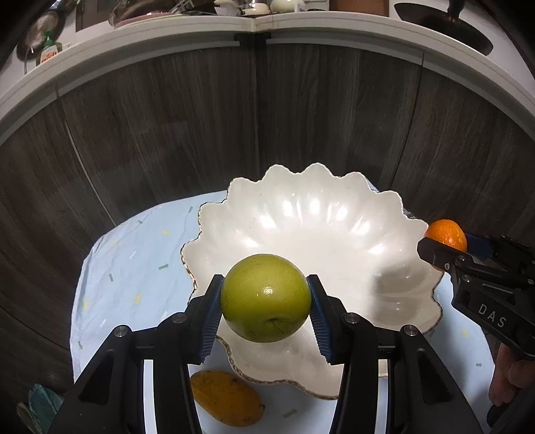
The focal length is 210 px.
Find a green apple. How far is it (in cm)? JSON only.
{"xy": [266, 297], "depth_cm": 8.3}
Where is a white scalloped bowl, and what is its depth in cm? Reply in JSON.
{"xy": [334, 234], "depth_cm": 27.5}
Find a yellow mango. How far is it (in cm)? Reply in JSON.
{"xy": [226, 397], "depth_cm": 12.4}
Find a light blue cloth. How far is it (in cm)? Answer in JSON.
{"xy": [127, 260], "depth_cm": 25.2}
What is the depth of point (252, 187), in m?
0.272
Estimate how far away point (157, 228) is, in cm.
29.7
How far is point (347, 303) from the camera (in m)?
0.206
